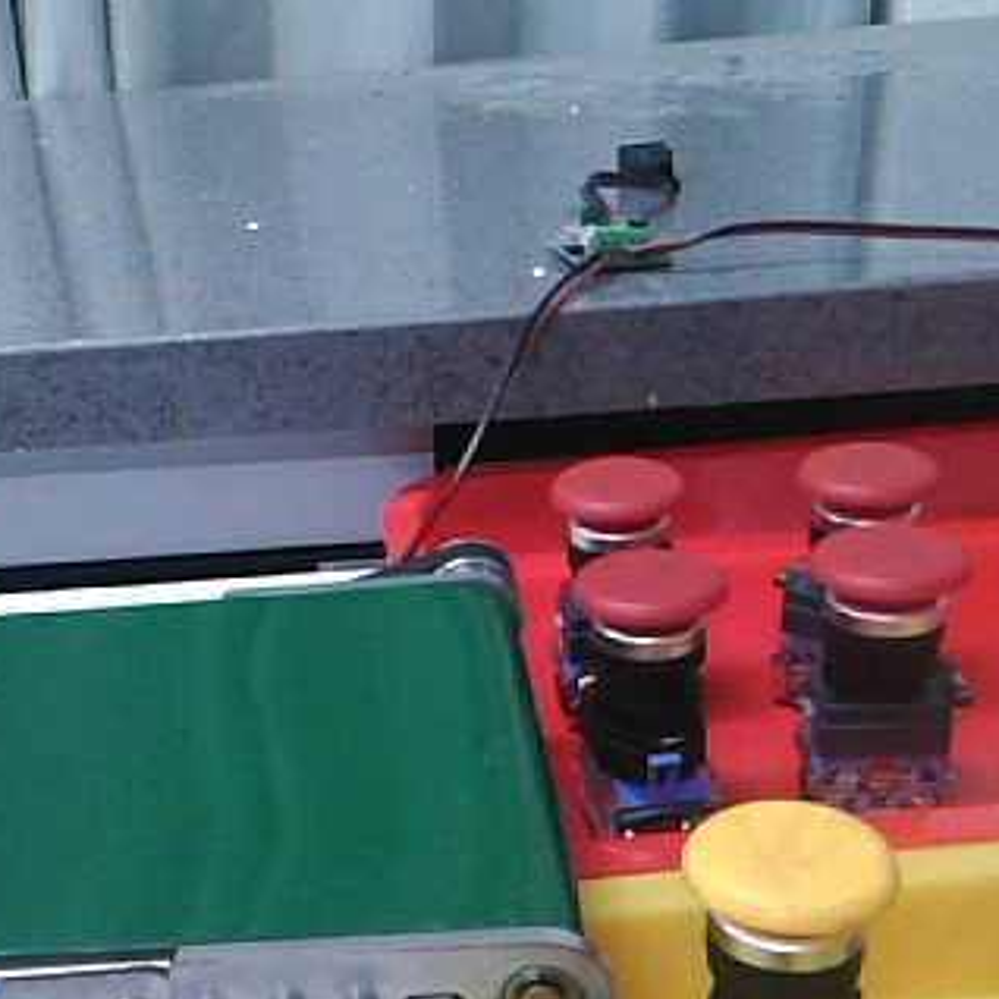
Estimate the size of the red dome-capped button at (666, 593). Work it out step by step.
Real size ≈ 3.6 cm
Endpoints: (576, 593), (724, 593)
Size in pixels = 724 − 576 = 148 px
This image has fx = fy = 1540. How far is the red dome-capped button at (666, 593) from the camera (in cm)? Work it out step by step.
Distance = focal length × real size ÷ size in pixels = 1540 × 3.6 ÷ 148 = 37.5 cm
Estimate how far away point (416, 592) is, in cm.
40.9
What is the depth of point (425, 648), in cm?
38.2
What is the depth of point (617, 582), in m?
0.390
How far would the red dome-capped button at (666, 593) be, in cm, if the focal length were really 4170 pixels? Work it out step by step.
Distance = focal length × real size ÷ size in pixels = 4170 × 3.6 ÷ 148 = 101.4 cm
